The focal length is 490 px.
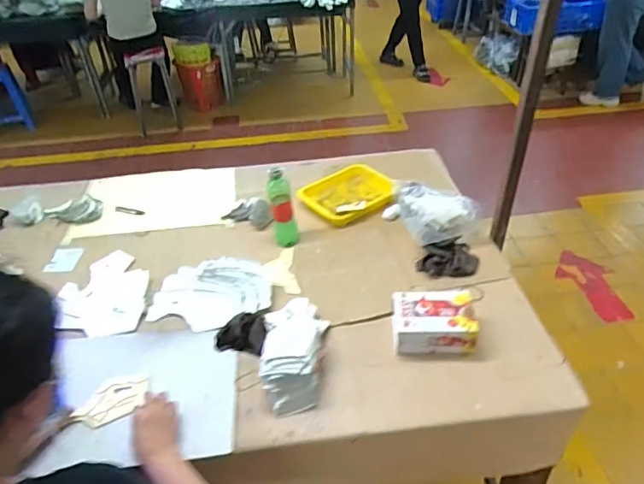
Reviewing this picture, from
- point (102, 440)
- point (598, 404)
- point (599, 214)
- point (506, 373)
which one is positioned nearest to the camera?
point (102, 440)

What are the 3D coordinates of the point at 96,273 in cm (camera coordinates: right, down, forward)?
(-50.9, 7.0, 110.5)

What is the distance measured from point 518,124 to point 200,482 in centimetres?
89.5

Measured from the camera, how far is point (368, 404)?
0.878 metres

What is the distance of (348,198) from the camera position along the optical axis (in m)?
1.334

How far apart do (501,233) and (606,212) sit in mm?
1540

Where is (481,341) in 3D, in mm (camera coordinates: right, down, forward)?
(313, 195, 962)

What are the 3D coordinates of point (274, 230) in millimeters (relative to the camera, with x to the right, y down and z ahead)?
(-116, -28, 1199)

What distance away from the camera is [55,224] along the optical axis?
3.967 feet

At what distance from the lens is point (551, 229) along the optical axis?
2.150 meters

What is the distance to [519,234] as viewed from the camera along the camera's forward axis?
220.8 cm

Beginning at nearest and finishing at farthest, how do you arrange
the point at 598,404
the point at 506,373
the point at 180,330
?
the point at 506,373, the point at 180,330, the point at 598,404

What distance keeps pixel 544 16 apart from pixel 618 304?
4.537 feet

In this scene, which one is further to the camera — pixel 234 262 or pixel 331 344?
pixel 234 262

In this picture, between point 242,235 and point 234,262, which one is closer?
point 234,262

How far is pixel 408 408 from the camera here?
87.6 cm

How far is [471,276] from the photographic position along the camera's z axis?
108.9cm

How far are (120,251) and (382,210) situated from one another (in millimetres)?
648

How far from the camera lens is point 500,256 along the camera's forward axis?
1.138m

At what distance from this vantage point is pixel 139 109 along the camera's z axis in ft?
8.851

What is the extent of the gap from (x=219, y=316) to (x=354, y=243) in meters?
0.381

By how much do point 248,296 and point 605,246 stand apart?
1.712 m
